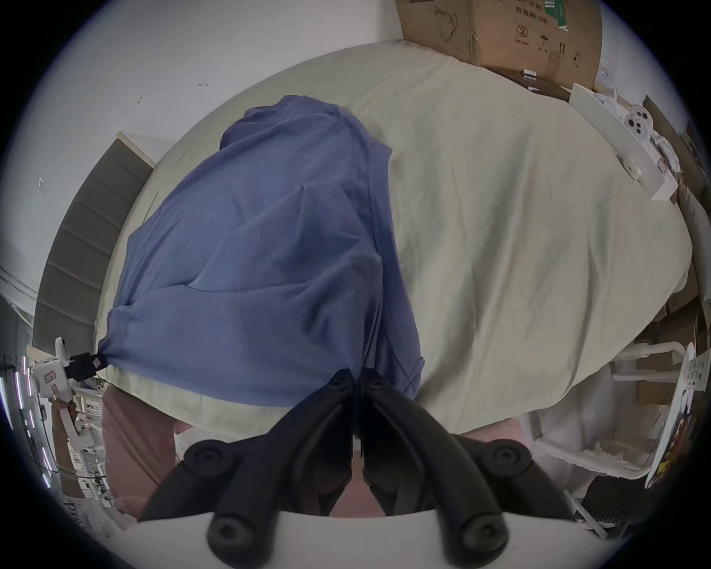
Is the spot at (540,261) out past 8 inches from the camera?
no
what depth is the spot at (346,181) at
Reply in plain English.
I'd say 6.8 inches.
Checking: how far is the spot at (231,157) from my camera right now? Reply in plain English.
The depth is 9.8 inches.
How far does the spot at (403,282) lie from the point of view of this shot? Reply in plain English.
Close to 5.6 inches.
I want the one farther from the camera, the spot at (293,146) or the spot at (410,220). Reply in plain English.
The more distant is the spot at (293,146).
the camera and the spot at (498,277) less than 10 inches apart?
yes
